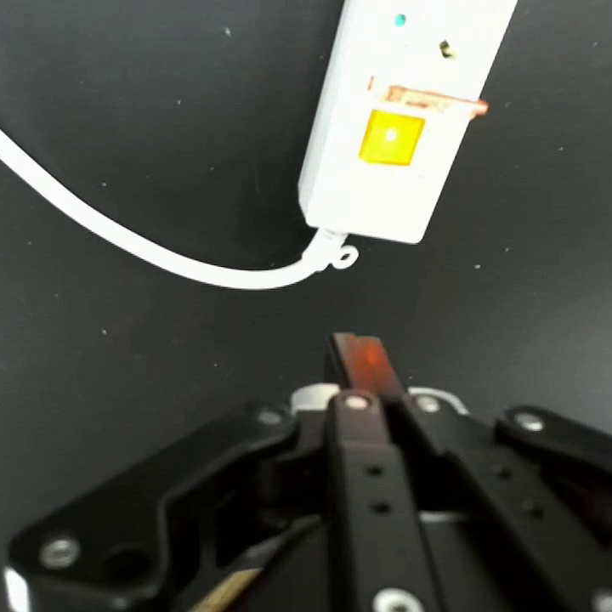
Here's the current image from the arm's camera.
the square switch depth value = 22.9 centimeters.
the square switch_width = 2.0 centimeters.
